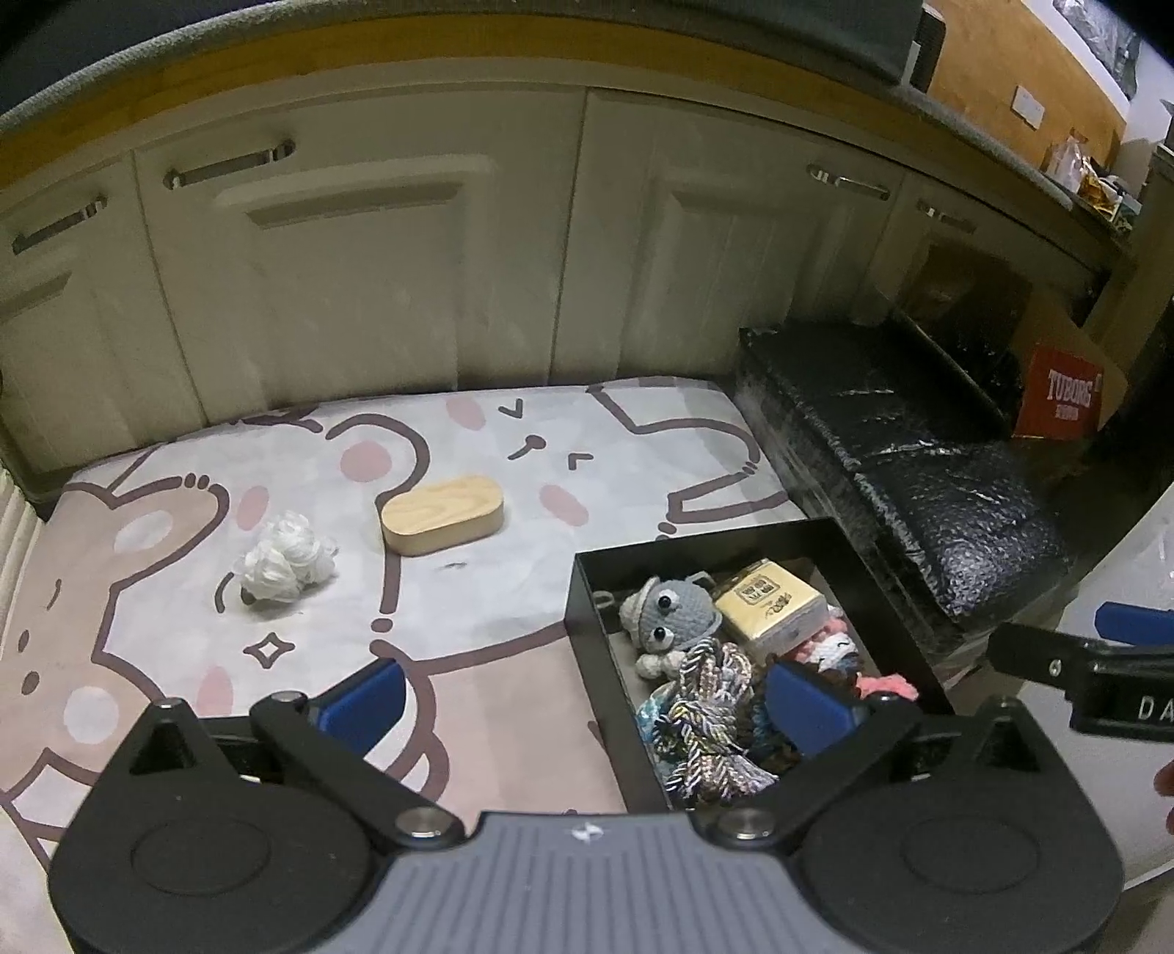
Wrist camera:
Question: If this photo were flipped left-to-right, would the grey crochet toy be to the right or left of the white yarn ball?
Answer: left

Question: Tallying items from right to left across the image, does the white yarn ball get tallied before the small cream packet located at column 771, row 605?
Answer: no

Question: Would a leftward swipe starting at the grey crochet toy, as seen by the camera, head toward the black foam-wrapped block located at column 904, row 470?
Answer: no

